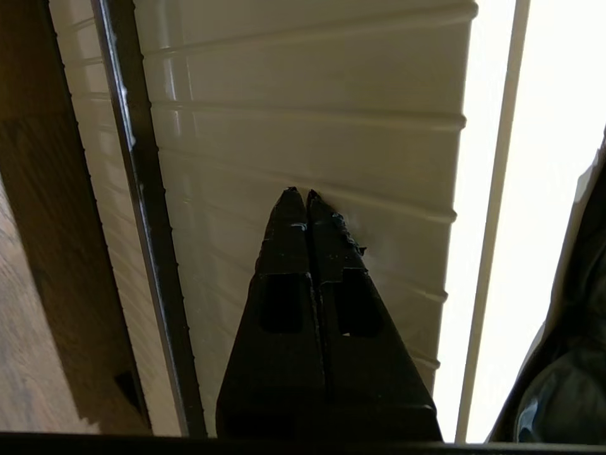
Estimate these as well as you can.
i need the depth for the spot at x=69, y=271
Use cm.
I'd estimate 43.3 centimetres.
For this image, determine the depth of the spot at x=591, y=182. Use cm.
Somewhere near 17.1 centimetres.
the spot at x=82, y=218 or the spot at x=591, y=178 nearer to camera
The spot at x=591, y=178 is nearer.
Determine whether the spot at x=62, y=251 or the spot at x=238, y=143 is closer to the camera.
Pretty sure it's the spot at x=238, y=143.
